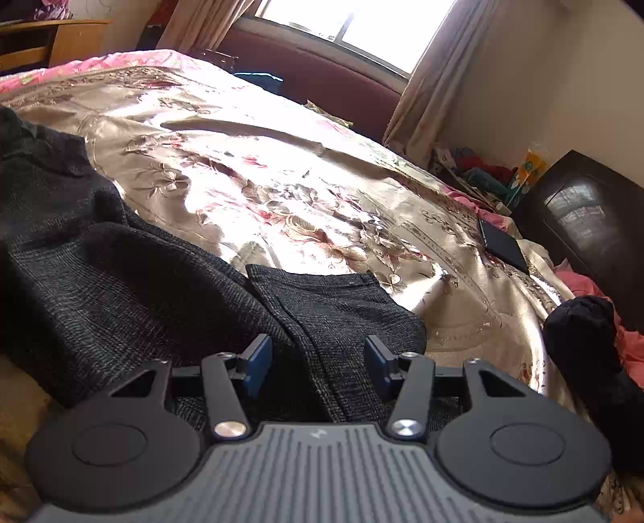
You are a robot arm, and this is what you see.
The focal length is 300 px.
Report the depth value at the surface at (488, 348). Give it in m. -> About 0.331 m
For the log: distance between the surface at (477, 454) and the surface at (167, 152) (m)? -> About 0.472 m
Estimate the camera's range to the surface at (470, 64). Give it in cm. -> About 151.2 cm
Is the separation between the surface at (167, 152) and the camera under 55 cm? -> Yes
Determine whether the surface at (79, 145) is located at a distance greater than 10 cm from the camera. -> Yes
